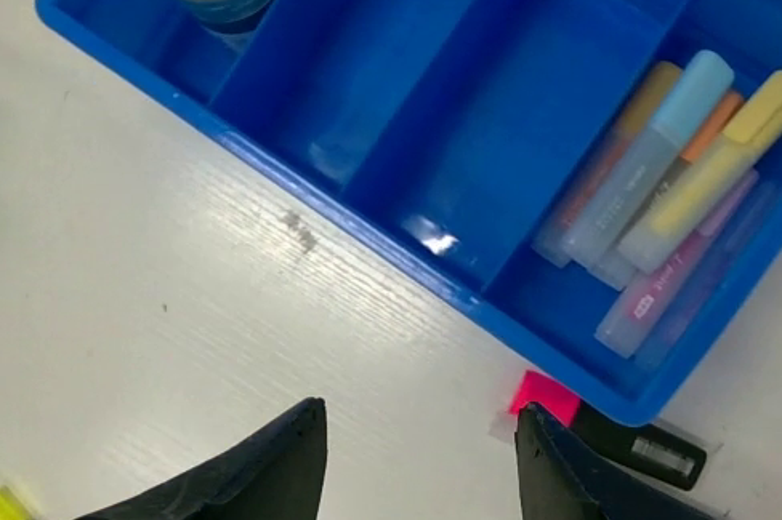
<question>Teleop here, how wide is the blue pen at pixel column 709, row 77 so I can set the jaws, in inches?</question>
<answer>0.8 in</answer>
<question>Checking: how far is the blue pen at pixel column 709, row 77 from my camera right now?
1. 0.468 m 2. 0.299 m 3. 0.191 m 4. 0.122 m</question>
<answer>2</answer>
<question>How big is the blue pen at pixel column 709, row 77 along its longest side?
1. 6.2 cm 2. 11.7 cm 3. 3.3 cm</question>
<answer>2</answer>
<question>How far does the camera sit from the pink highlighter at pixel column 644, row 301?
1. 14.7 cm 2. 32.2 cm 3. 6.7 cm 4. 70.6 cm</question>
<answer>2</answer>
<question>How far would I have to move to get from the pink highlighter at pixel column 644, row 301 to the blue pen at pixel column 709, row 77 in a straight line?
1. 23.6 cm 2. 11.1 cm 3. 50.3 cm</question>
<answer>2</answer>
